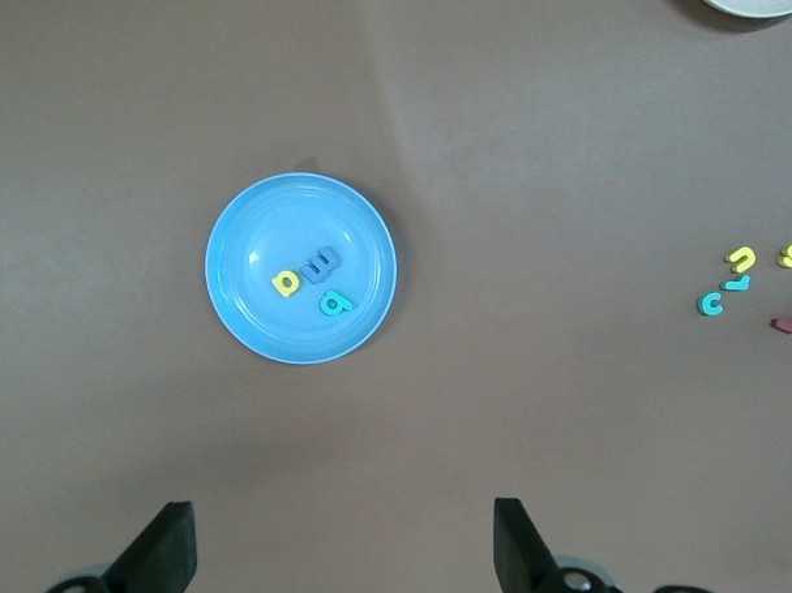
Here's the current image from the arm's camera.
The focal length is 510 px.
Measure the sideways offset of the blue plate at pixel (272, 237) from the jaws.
10.3 cm left

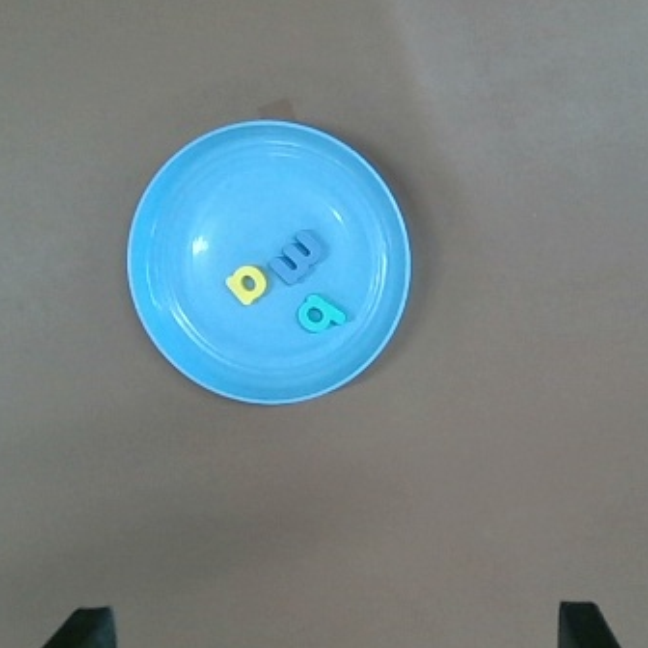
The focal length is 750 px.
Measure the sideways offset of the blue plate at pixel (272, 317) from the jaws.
7.4 cm left

